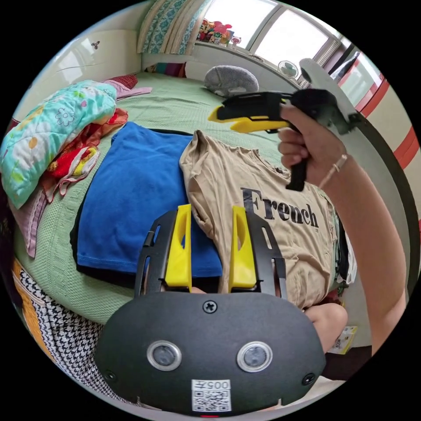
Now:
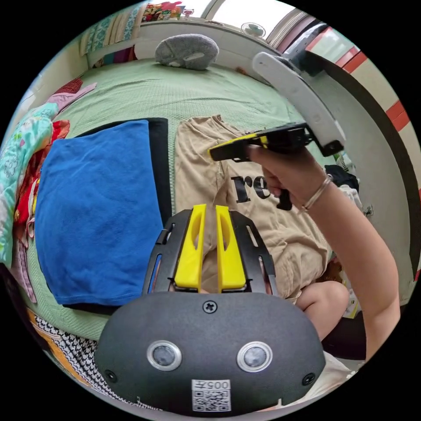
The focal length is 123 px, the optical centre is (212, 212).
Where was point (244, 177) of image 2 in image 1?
[271, 201]
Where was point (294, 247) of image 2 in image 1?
[303, 264]
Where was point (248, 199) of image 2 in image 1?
[273, 218]
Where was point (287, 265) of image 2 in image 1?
[297, 278]
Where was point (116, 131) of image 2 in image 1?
[186, 139]
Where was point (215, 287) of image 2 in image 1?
hidden
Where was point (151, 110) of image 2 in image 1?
[206, 131]
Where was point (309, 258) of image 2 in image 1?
[314, 278]
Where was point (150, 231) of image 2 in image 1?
hidden
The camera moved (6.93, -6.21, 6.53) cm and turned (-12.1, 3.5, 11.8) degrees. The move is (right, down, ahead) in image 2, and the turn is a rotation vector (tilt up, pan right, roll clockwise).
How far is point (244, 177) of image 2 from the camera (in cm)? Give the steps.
In image 1: (271, 201)
Lens distortion: too large to triangulate
Depth by eye ≈ 29.8 cm
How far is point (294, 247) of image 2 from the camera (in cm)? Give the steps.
In image 1: (303, 264)
Lens distortion: too large to triangulate
Depth by eye ≈ 29.0 cm
